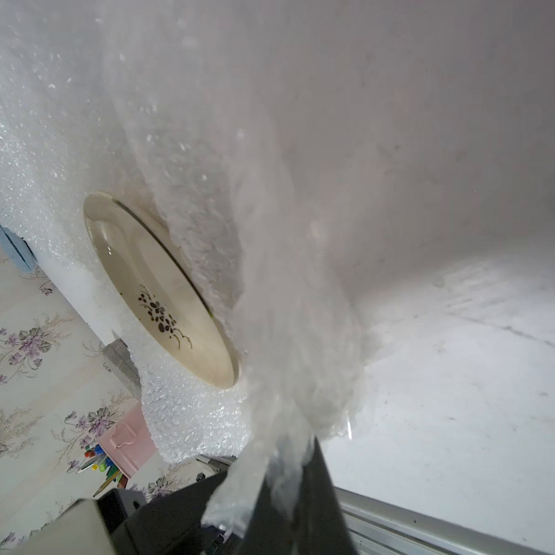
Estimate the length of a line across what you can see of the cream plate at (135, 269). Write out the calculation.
Real size ≈ 14.9 cm
Edges: (103, 192), (212, 385)
Size in the image = √((212 - 103)² + (385 - 192)²) = 222 px
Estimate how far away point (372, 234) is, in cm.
10.3
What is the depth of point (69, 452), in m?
0.69
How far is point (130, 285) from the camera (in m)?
0.27
